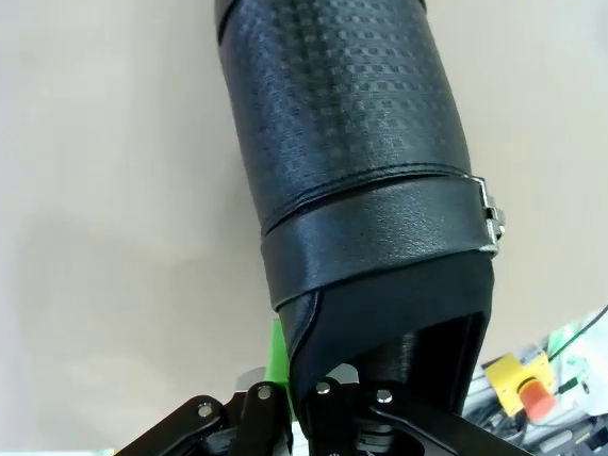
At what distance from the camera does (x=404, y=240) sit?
0.097 metres

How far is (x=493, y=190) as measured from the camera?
0.198 meters

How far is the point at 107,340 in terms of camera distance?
211 millimetres

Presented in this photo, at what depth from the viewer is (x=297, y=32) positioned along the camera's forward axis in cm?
10.4

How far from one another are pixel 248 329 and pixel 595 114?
25.2cm

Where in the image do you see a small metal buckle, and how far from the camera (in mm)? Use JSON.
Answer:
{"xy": [493, 215], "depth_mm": 111}

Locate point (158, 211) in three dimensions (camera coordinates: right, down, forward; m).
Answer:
(-0.073, -0.008, 0.184)

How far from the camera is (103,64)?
15.2 cm

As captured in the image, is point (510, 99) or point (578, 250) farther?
point (578, 250)

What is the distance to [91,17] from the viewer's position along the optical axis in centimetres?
14.2

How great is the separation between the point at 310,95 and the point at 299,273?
0.050m

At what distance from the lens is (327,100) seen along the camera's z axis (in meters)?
0.103

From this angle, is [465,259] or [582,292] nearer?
[465,259]

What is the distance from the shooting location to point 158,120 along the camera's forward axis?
167 mm

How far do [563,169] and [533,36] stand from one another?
82 mm

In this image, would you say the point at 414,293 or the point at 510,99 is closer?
the point at 414,293

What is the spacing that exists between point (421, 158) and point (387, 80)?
24 mm

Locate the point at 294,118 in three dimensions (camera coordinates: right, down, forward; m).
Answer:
(-0.003, -0.031, 0.106)
